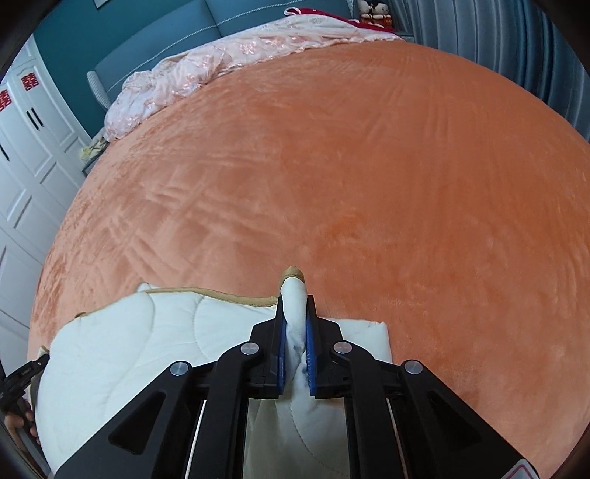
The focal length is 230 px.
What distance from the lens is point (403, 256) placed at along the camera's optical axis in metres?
0.15

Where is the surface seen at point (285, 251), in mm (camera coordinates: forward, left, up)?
(185, 9, -4)

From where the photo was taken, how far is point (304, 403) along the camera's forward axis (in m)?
0.10

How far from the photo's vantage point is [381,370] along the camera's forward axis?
6.9cm

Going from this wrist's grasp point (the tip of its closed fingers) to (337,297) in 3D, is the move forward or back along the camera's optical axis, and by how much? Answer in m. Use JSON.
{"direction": "forward", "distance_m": 0.023}

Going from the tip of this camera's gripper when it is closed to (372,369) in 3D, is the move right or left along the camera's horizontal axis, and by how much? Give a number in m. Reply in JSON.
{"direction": "right", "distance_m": 0.024}

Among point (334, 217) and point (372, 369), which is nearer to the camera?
point (372, 369)

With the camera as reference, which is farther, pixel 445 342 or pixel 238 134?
pixel 238 134

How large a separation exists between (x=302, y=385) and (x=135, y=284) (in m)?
0.23

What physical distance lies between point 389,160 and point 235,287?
0.642 ft

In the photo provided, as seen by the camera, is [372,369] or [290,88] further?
[290,88]

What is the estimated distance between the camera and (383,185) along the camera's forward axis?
0.20m

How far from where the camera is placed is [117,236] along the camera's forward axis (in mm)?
292

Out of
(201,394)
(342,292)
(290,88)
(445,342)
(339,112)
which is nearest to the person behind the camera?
(201,394)

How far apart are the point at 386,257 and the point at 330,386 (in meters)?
0.12

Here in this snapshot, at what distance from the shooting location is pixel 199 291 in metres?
0.18

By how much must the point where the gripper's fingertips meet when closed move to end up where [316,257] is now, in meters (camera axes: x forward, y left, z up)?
(0.045, -0.014, 0.029)

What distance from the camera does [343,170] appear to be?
22.0cm

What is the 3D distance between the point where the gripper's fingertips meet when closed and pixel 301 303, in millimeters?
23

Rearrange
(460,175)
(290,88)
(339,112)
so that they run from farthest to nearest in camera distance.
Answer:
1. (290,88)
2. (339,112)
3. (460,175)

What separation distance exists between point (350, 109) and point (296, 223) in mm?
233

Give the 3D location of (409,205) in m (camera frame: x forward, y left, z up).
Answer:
(0.177, -0.096, 0.035)

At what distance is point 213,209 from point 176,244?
5.8 cm

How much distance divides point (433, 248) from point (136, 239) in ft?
1.15

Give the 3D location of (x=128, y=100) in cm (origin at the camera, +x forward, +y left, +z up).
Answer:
(78.6, 91.0, 79.8)

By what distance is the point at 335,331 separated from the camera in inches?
3.54

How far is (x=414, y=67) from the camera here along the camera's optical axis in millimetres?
400
